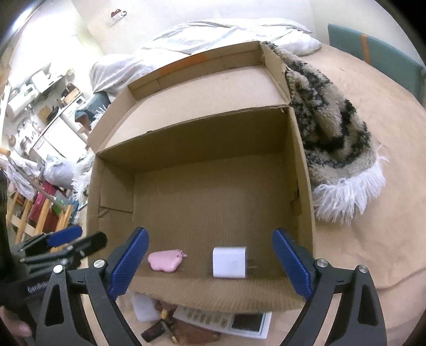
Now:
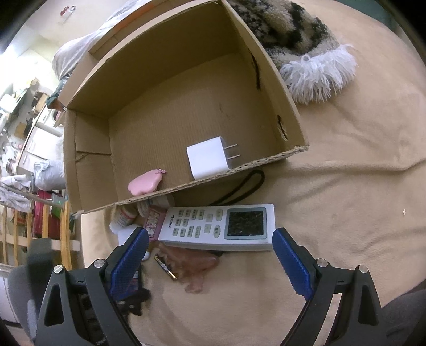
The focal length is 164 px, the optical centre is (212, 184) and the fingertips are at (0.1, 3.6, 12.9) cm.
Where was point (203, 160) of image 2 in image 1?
[225, 264]
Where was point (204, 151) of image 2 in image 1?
[228, 257]
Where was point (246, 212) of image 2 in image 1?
[248, 316]
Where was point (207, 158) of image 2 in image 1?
[230, 264]
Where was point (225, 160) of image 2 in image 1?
[244, 271]
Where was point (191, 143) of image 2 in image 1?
[216, 241]
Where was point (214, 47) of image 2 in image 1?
[262, 146]
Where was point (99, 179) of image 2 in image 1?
[118, 236]
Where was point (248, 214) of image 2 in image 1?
[249, 319]
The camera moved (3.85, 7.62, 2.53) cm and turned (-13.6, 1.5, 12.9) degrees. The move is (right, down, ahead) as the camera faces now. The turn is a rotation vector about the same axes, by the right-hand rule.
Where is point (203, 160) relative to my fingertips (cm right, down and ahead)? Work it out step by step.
Match in image 1: (225, 264)
Lens distortion: too large to triangulate
Depth ≈ 18.1 cm
Right of the camera = (x - centre x) * depth / focal length = (203 - 212) * 18.1 / 164 = -1.0 cm
Down from the camera = (y - centre y) * depth / focal length = (160 - 184) * 18.1 / 164 = -2.6 cm
Offset = (right, down, depth) - fingertips = (-1.0, -2.6, 18.1) - (0.1, 3.6, 12.9) = (-1.1, -6.2, 5.2) cm
Would closing now pinch that exact spot? no
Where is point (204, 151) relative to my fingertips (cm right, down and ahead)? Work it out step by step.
Match in image 1: (228, 257)
Lens distortion: too large to triangulate
Depth ≈ 18.0 cm
Right of the camera = (x - centre x) * depth / focal length = (204 - 212) * 18.0 / 164 = -0.9 cm
Down from the camera = (y - centre y) * depth / focal length = (151 - 184) * 18.0 / 164 = -3.6 cm
Offset = (right, down, depth) - fingertips = (-0.9, -3.6, 18.0) - (0.1, 3.6, 12.9) = (-1.0, -7.2, 5.1) cm
Would closing now pinch that exact spot? no
